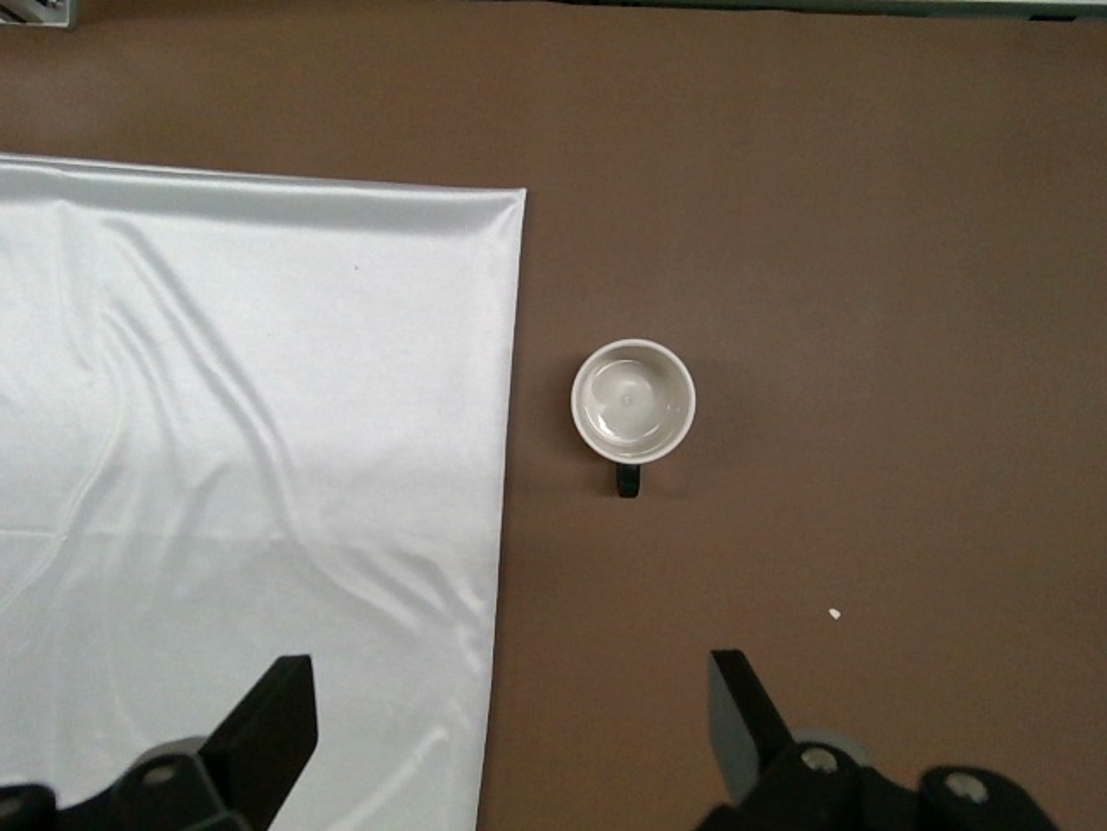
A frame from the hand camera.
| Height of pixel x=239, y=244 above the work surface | 0.00 m |
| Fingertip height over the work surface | 0.43 m |
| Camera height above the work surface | 0.59 m |
